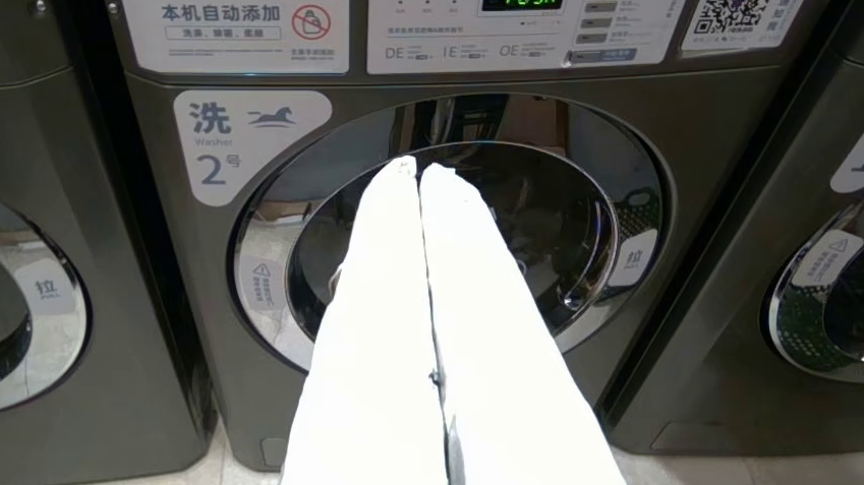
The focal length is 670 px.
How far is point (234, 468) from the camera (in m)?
1.242
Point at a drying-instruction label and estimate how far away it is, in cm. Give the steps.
Location: (227, 17)
Endpoints: (125, 14), (348, 19)
Size in pixels = √((348 - 125)² + (19 - 14)²) = 223 px
Real size ≈ 18.8 cm
Depth = focal length · real size / size in pixels = 670 · 18.8 / 223 = 56.5 cm
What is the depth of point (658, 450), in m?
1.239
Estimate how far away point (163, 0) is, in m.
0.549
